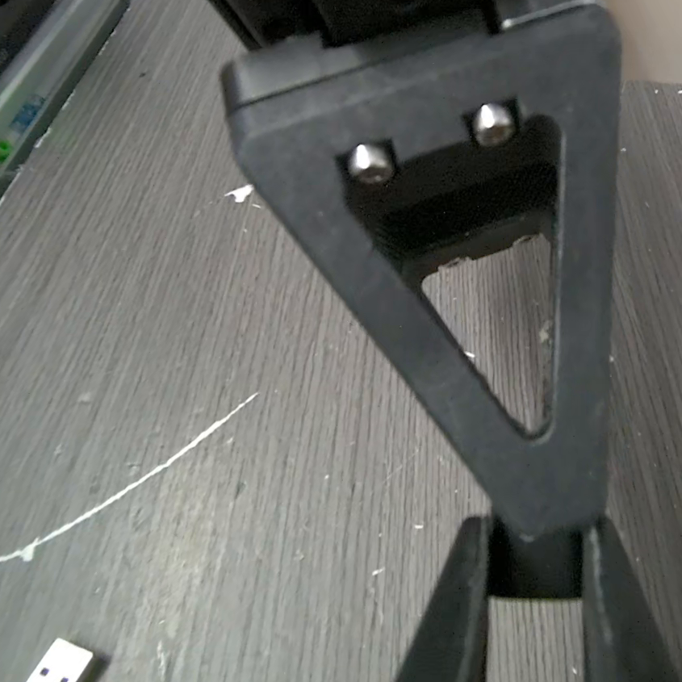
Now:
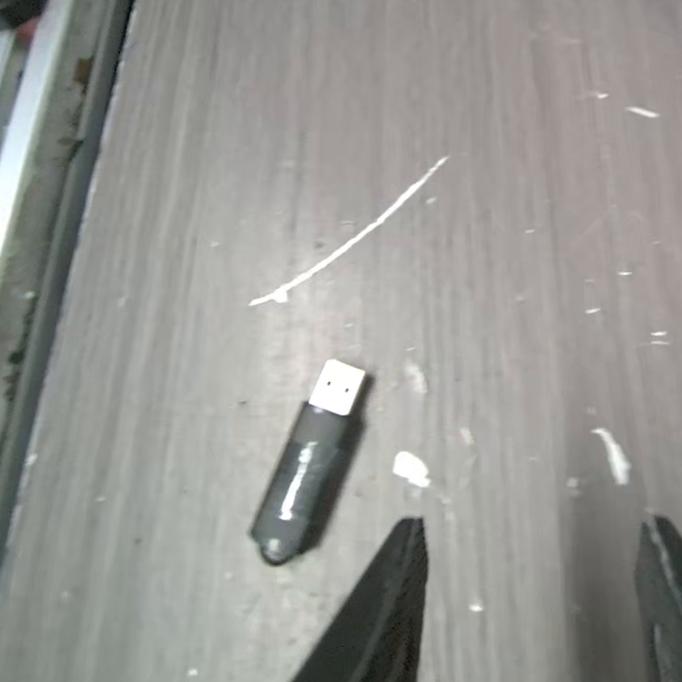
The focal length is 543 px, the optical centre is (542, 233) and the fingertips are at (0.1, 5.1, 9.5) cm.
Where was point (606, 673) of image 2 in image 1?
out of view
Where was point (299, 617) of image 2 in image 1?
out of view
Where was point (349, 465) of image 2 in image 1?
out of view
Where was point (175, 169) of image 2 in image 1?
out of view
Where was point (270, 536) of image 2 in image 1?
out of view
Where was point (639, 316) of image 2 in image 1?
[423, 579]
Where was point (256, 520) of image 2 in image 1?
out of view
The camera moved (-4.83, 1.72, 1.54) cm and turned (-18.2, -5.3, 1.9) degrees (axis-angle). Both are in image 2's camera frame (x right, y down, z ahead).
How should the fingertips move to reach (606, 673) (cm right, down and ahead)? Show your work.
Match in image 1: out of view, so can't triangulate
Depth ≈ 14.4 cm
Right of the camera ≈ 1.7 cm
Down from the camera ≈ 10.9 cm
Offset = (right, down, depth) − fingertips = (1.7, 10.9, 14.4) − (0.1, 5.1, 9.5) = (1.6, 5.8, 4.9) cm
Between the fingers? no
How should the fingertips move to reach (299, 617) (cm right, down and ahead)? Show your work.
Match in image 1: out of view, so can't triangulate
Depth ≈ 14.9 cm
Right of the camera ≈ -6.6 cm
Down from the camera ≈ 9.8 cm
Offset = (right, down, depth) − fingertips = (-6.6, 9.8, 14.9) − (0.1, 5.1, 9.5) = (-6.7, 4.7, 5.4) cm
Between the fingers? no
